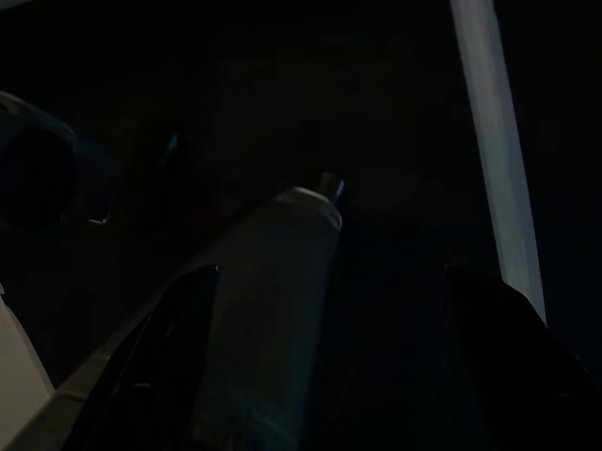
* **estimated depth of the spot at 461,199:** 22.0 inches
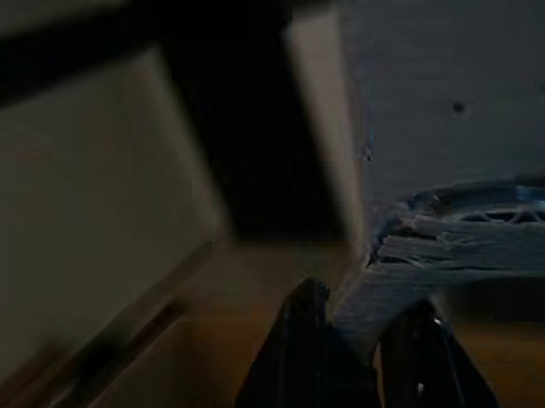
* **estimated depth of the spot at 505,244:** 2.7 inches
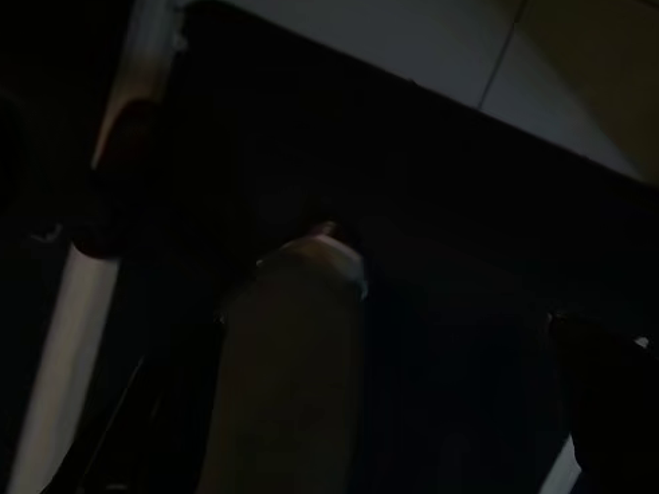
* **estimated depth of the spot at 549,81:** 23.3 inches
